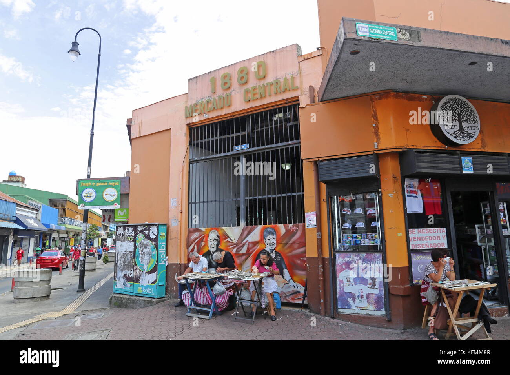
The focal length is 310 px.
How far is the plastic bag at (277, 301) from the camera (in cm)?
705.1
